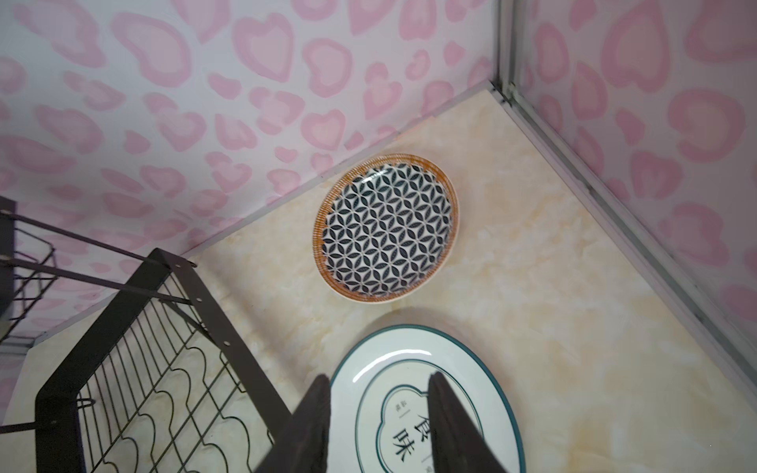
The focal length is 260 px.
fingertips to the teal-lettered plate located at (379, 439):
25 cm
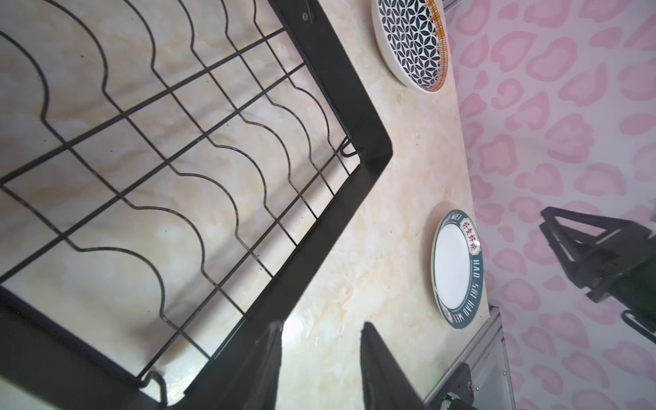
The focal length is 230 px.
fingertips to the dish rack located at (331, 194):
19 cm
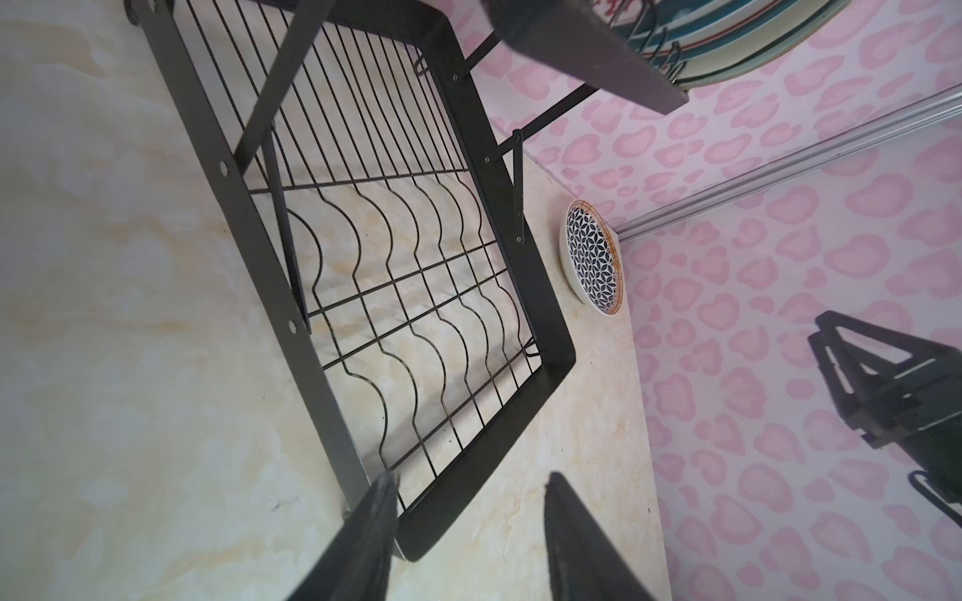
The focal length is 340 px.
fingertips to the dish rack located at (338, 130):
31 cm
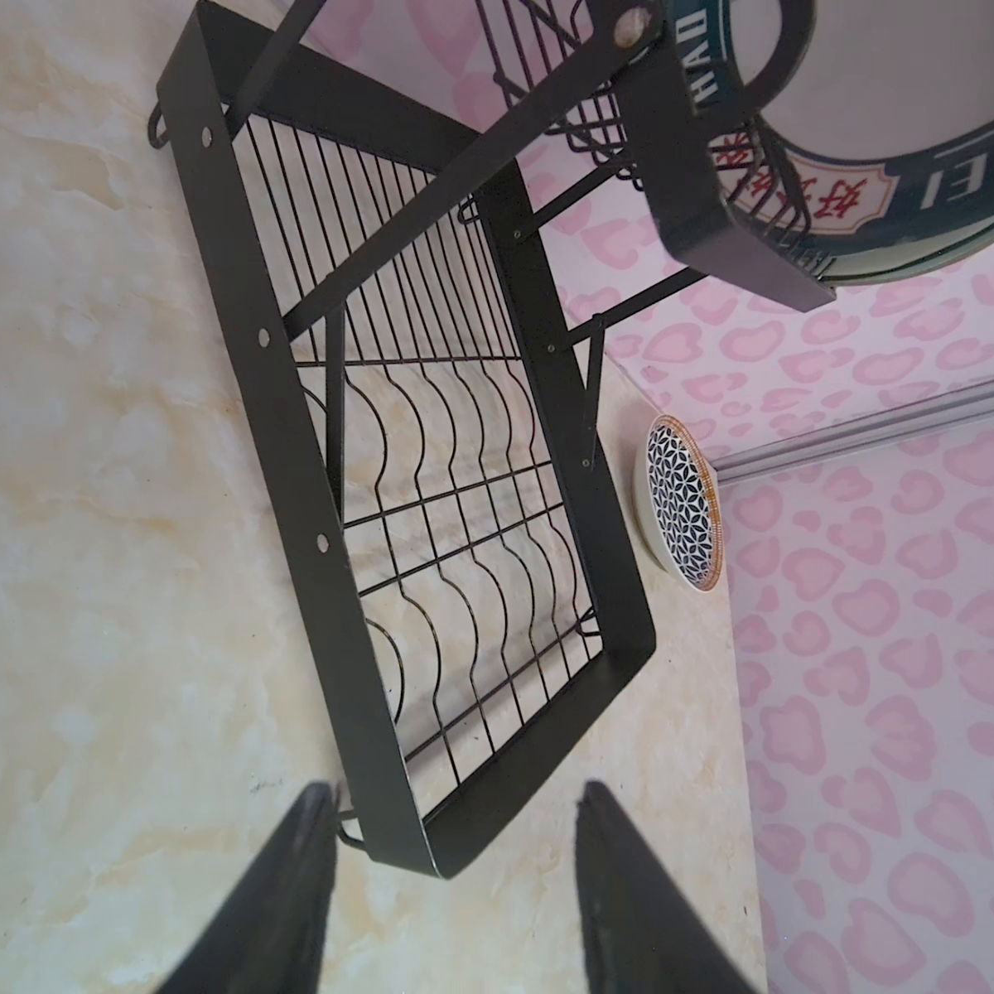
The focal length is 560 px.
fingertips to the dish rack located at (420, 398):
33 cm
